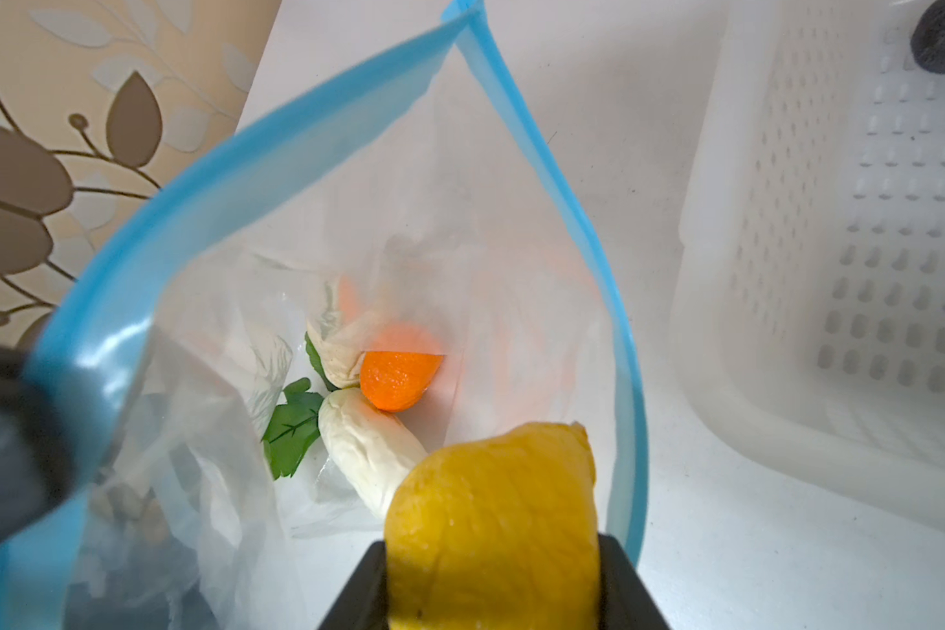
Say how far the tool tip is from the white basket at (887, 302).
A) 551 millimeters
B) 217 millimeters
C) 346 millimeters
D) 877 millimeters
B

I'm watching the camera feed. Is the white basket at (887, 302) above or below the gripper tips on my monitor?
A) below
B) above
B

